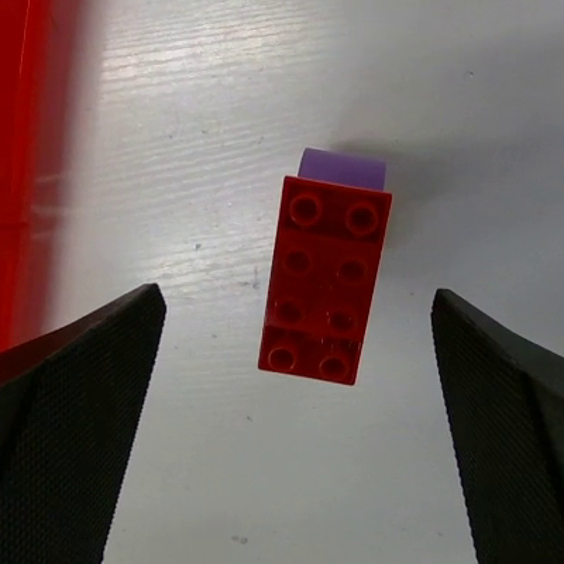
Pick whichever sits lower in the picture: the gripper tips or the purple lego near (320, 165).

In the picture, the gripper tips appear lower than the purple lego near (320, 165).

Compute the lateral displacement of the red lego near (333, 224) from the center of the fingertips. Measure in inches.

0.4 in to the right.

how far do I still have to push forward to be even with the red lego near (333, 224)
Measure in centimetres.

It's 2.0 cm.

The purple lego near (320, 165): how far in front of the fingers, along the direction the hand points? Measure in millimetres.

60 mm forward.

